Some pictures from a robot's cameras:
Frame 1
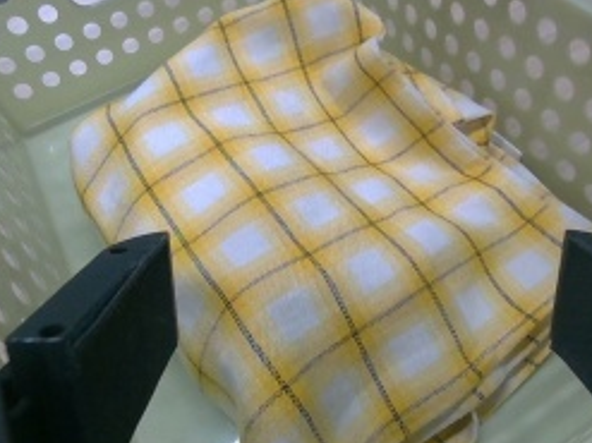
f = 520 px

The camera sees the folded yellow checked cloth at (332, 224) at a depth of 17.5 centimetres.
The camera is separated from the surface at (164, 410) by 19.0 centimetres.
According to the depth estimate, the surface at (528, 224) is 19.6 centimetres from the camera.
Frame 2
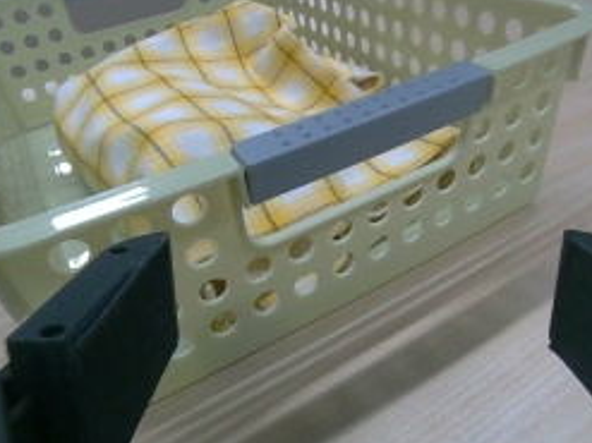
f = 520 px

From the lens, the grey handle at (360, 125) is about 13.2 centimetres away.
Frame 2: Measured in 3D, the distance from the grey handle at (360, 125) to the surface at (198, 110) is 11.6 centimetres.
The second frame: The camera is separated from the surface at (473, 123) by 17.3 centimetres.
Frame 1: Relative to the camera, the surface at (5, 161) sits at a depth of 23.1 centimetres.
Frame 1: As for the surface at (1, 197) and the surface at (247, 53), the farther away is the surface at (247, 53).
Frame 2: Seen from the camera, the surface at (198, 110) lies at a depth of 22.9 centimetres.
